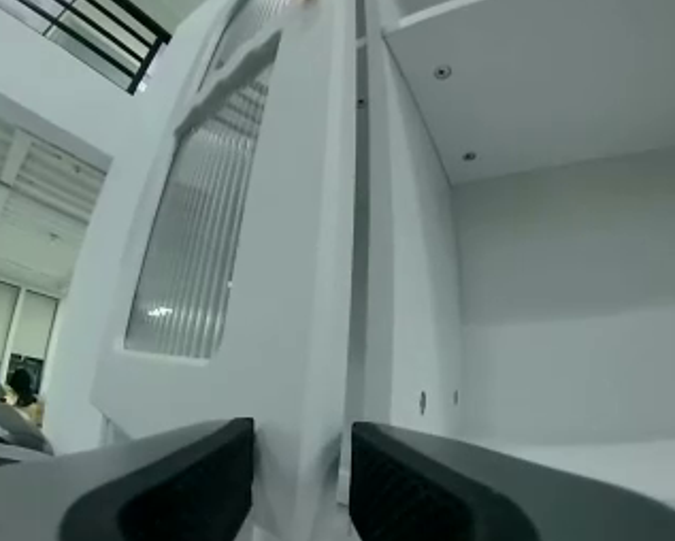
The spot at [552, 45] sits 21 cm from the camera.
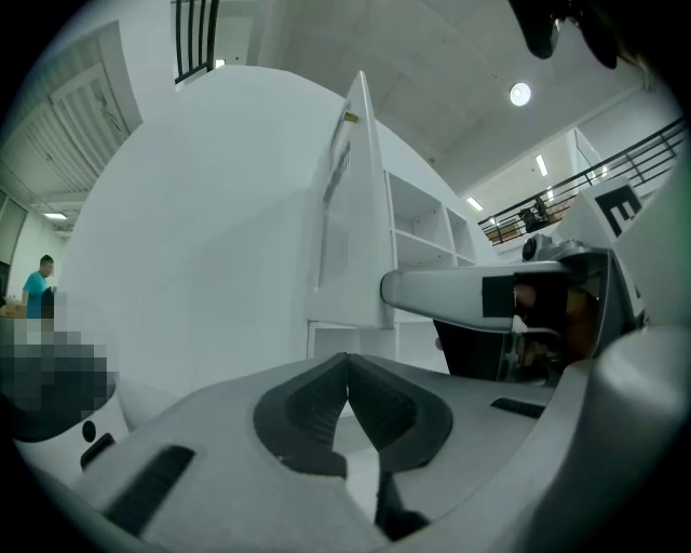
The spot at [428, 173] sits 140 cm from the camera.
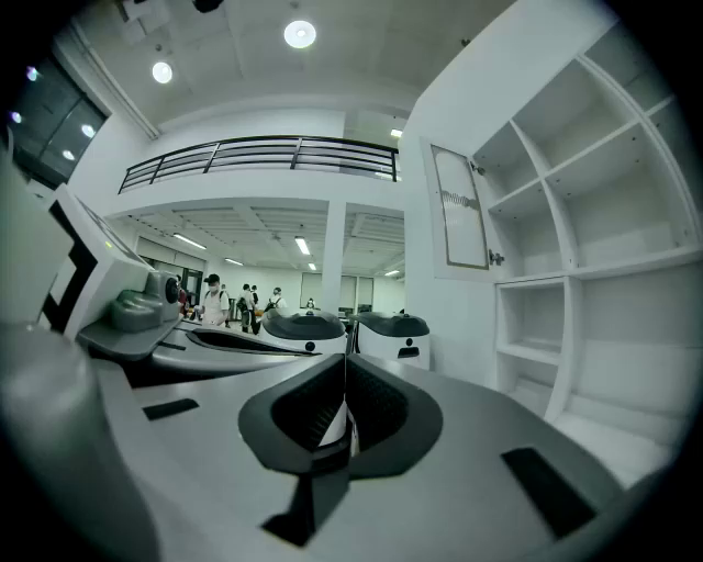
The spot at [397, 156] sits 243 cm from the camera.
